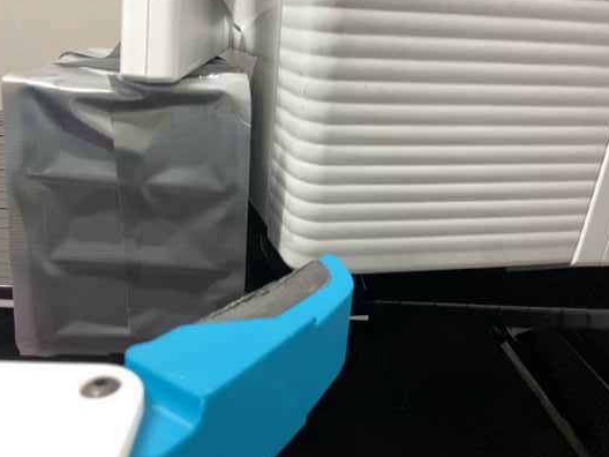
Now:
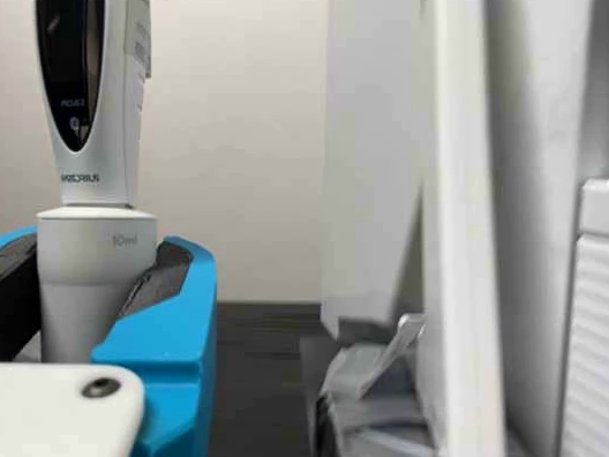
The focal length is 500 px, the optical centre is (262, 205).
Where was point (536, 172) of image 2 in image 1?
out of view
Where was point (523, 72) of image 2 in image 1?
out of view
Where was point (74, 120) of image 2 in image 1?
moved
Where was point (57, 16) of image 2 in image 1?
moved
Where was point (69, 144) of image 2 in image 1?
out of view
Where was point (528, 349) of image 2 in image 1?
out of view
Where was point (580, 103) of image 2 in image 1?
out of view
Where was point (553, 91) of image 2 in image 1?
out of view
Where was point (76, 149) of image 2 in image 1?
out of view
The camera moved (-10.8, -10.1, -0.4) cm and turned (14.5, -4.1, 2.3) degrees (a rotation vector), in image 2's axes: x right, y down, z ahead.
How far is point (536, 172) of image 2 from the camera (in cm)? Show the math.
In image 1: out of view, so can't triangulate
Depth by eye ≈ 22.1 cm
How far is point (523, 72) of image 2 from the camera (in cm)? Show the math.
In image 1: out of view, so can't triangulate
Depth by eye ≈ 23.0 cm
